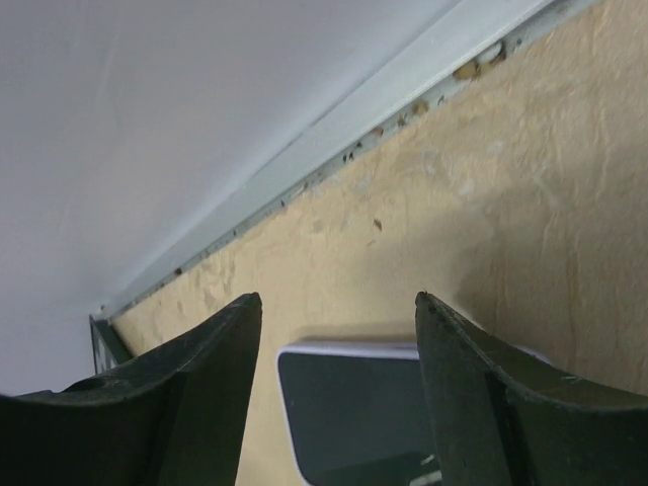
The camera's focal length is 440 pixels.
Input: Please report the distance between the lens and point x=41, y=378.
A. 0.695 metres
B. 0.353 metres
C. 1.366 metres
Output: A
Input: Quick one: point x=314, y=310 or point x=527, y=359, which is farther out from the camera?
A. point x=314, y=310
B. point x=527, y=359
Output: A
Input: What's the range from the camera to point x=475, y=440?
A. 0.223 metres
B. 0.137 metres
C. 0.084 metres
Output: C
Input: how far away is point x=555, y=223 from the camera in this shot
A. 0.058 metres
B. 0.121 metres
C. 0.028 metres
Output: B
Input: I want to know how far point x=555, y=223 is from point x=275, y=433.
A. 0.215 metres
B. 0.099 metres
C. 0.046 metres
Output: A
Input: How far away does point x=641, y=353 sit from the point where this was shot?
A. 0.073 metres
B. 0.050 metres
C. 0.156 metres
D. 0.107 metres
Output: D
Input: Between point x=314, y=310 and point x=475, y=440, what's the distance?
A. 0.065 metres
B. 0.141 metres
Output: B
